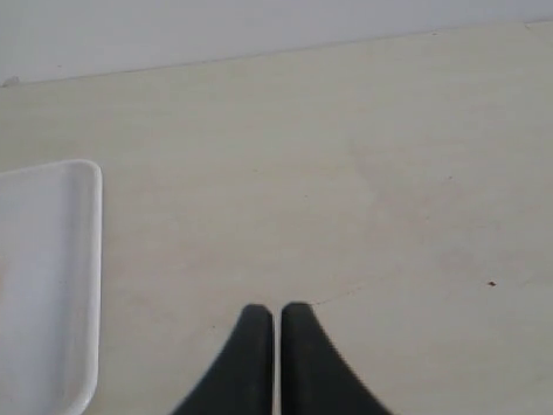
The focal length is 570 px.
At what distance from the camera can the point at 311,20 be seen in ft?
2.147

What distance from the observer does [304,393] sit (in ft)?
0.273

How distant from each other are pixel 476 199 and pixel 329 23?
0.327 m

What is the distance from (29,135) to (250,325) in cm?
51.5

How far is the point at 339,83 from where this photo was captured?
1.947 ft

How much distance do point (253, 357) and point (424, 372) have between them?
237 millimetres

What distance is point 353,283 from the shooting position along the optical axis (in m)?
0.362

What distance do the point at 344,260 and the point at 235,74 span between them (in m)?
0.324

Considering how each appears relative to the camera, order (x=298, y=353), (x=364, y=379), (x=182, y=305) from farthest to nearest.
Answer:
(x=182, y=305)
(x=364, y=379)
(x=298, y=353)

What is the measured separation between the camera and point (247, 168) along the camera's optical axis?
47.8 centimetres

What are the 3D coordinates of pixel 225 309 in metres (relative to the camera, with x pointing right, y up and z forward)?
(-0.031, -0.062, 0.354)

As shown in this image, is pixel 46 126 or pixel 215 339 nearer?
pixel 215 339

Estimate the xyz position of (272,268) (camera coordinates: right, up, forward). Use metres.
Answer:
(-0.002, -0.040, 0.380)

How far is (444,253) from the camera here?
1.237ft

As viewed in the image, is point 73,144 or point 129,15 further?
point 129,15

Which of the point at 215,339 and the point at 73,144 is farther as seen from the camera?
the point at 73,144

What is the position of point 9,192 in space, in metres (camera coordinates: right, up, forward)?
(-0.218, 0.013, 0.476)

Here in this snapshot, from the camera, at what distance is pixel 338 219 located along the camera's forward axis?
415 millimetres

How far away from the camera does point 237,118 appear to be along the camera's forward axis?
1.808 feet

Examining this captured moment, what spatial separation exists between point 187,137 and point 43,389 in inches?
10.68

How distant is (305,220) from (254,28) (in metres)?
0.320

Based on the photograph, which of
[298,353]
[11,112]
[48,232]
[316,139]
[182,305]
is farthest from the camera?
[11,112]

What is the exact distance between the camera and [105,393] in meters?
0.313
